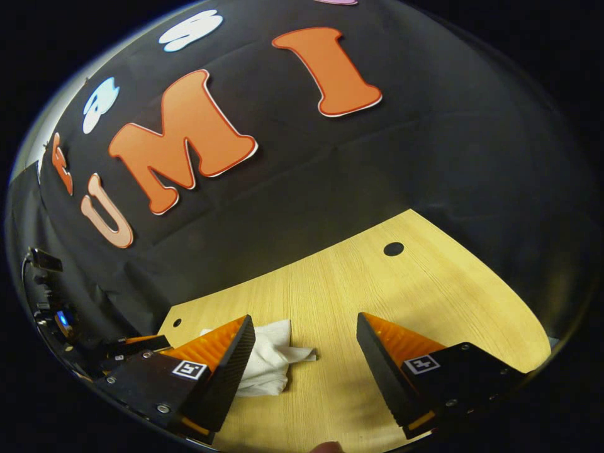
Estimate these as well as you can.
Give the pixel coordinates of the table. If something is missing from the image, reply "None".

(399, 296)

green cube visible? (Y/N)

N

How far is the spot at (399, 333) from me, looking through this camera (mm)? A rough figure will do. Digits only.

97

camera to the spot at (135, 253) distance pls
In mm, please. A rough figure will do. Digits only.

589

